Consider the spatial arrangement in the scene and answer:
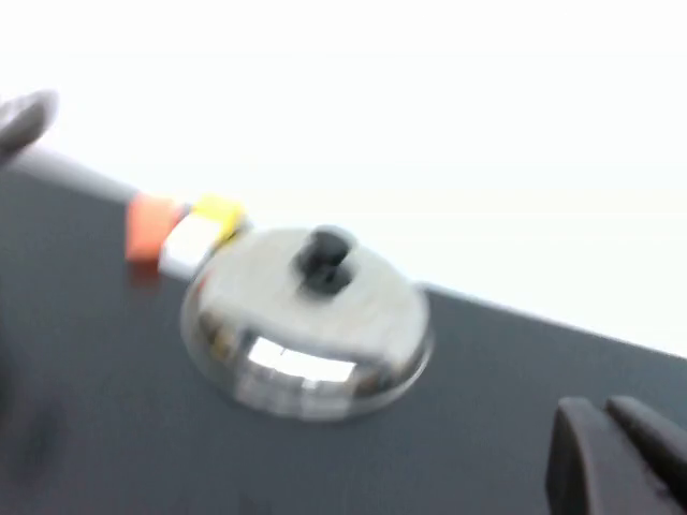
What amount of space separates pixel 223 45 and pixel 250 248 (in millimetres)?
190

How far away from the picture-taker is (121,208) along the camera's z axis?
1.973 feet

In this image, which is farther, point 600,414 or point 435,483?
point 435,483

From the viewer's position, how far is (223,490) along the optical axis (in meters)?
0.40

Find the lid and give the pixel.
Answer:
(305, 321)

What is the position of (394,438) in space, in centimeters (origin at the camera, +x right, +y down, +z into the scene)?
(4.3, 12.5, 46.6)

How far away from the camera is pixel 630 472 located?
8.9 centimetres

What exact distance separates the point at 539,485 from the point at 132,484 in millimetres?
280

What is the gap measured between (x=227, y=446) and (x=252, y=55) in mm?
356

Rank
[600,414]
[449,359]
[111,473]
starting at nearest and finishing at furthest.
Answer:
[600,414] → [111,473] → [449,359]

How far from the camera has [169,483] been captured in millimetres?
395

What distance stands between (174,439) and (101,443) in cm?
4.4

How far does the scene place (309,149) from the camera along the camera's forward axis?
63.8 cm

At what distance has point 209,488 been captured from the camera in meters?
0.40

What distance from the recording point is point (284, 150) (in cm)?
64.5

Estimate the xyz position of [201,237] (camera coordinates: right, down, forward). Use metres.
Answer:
(-0.127, -0.026, 0.614)

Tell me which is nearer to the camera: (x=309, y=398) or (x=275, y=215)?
(x=309, y=398)

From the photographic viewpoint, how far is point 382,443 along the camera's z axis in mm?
460
